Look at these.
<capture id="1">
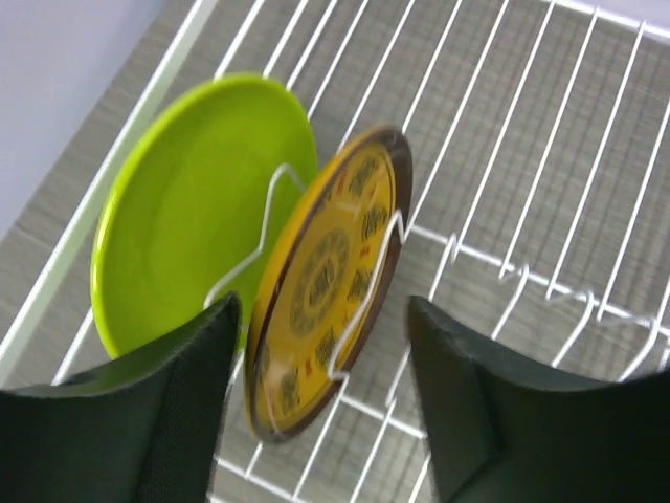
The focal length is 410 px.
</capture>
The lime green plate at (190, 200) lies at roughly 17.3 cm from the camera.
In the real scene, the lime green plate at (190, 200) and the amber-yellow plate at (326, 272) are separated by 7.0 cm, point to point.
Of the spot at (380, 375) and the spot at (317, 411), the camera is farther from the spot at (380, 375).
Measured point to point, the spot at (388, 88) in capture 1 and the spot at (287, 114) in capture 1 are 11.6 cm apart.
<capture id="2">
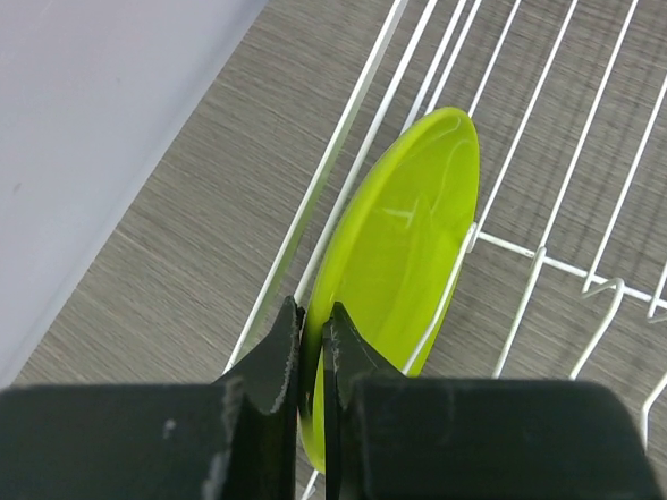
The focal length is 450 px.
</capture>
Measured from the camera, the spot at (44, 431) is 3.1 cm away.
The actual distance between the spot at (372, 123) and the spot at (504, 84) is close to 8.2 cm.
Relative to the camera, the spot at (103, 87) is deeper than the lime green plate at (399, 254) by 6.1 cm.
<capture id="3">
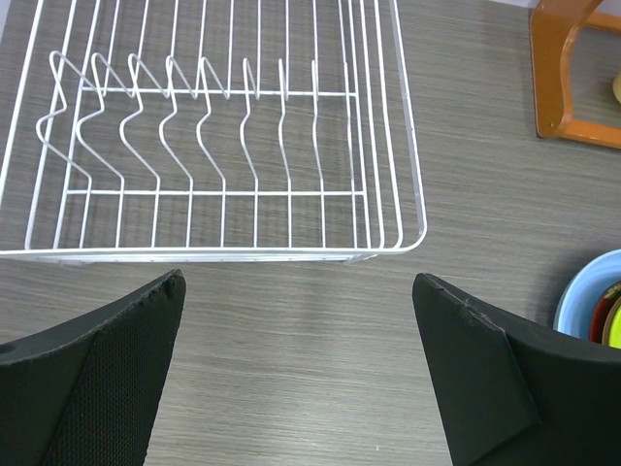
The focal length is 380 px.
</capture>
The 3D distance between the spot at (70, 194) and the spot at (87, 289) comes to 9.3 cm.
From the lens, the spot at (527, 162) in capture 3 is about 41.5 cm away.
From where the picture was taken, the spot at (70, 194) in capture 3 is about 35.3 cm away.
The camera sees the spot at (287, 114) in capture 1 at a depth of 20.3 cm.
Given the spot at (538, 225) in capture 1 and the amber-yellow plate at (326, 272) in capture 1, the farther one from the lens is the spot at (538, 225) in capture 1.
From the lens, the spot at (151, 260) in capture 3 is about 34.1 cm away.
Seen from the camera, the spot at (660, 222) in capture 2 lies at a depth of 24.4 cm.
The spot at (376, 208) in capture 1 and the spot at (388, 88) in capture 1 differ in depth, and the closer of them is the spot at (376, 208) in capture 1.
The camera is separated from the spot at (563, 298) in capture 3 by 34.6 cm.
